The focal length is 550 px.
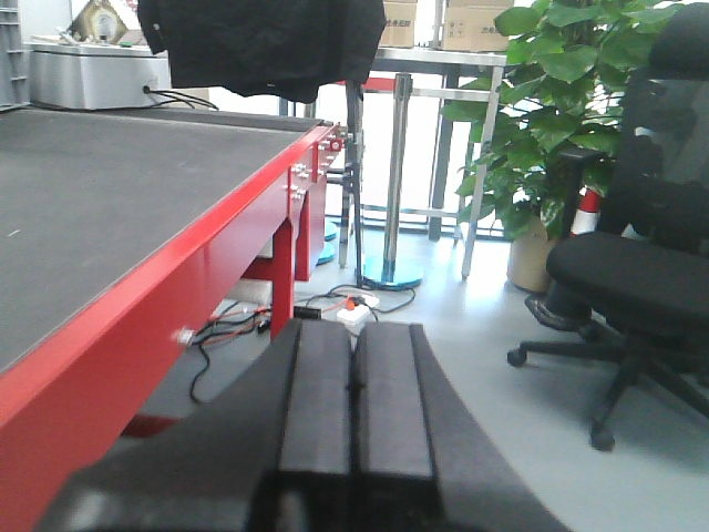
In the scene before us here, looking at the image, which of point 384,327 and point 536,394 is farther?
point 536,394

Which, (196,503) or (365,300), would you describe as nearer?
(196,503)

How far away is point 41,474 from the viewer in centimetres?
32.0

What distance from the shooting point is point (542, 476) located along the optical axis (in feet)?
4.464

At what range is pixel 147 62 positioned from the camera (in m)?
1.468

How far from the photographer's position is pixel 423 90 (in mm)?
2270

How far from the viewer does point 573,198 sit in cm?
172.1

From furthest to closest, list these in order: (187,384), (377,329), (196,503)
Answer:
1. (187,384)
2. (377,329)
3. (196,503)

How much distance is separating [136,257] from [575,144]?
1.851 m

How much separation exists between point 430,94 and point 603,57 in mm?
644

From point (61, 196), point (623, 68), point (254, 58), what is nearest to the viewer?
point (61, 196)

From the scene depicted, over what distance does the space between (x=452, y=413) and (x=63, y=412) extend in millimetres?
331

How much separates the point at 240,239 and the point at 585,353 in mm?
1438

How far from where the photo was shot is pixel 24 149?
3.018 feet

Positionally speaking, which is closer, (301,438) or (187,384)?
(301,438)

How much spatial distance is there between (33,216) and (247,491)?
650mm

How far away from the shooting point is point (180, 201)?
0.706 meters

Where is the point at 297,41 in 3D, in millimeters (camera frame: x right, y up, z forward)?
(-106, 461, 1270)

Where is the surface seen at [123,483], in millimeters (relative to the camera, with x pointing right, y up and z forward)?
(-25, -28, 64)

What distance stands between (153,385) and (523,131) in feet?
6.718

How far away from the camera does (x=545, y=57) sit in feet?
6.423

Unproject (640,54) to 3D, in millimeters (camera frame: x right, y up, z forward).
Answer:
(1042, 650, 1929)

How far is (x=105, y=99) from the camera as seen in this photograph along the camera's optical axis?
1394mm
